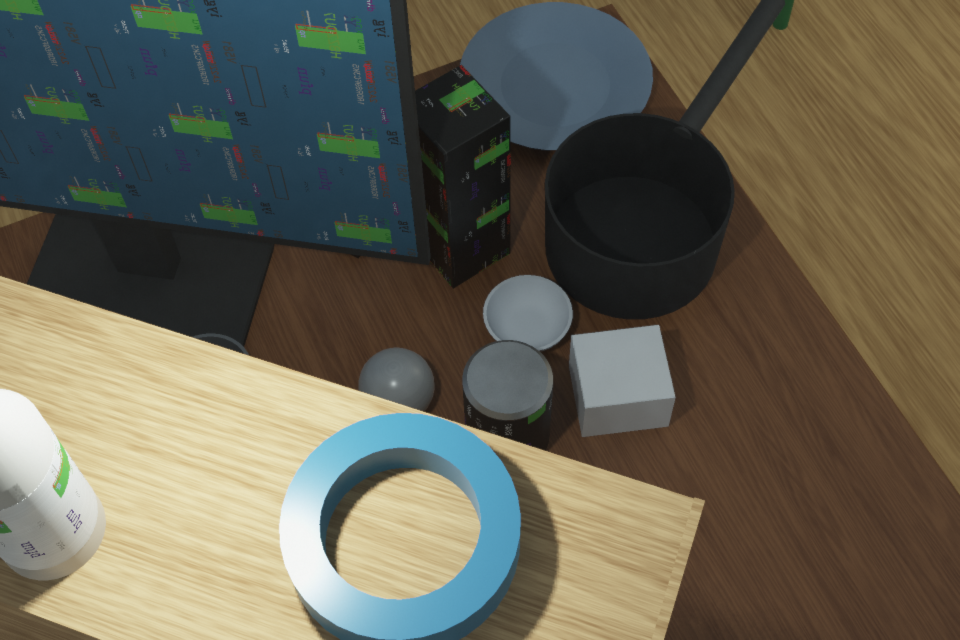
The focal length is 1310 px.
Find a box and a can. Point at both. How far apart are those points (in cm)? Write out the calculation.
Box: at (621, 380), depth ~ 111.6 cm
Can: at (509, 392), depth ~ 105.3 cm
Offset in the image plane ~ 9.7 cm
Depth offset = 111.6 - 105.3 = 6.3 cm
Total distance = sqrt(offset in the image plane**2 + depth offset**2) = sqrt(9.7**2 + 6.3**2) = 11.6 cm
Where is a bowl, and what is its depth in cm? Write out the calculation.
Position in the image: (528, 311)
Opposite edges: (486, 300), (570, 321)
Span in the image = sqrt((570 - 486)**2 + (321 - 300)**2) = 87 px
Physical span ~ 8.0 cm
Distance from the camera = focal length * physical span / span in the image = 1310 * 8.0 / 87 = 120.5 cm
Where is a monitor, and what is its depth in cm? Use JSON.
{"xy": [207, 146], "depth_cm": 102.0}
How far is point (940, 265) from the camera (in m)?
2.082
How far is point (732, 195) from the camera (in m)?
1.166
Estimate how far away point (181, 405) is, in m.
0.674
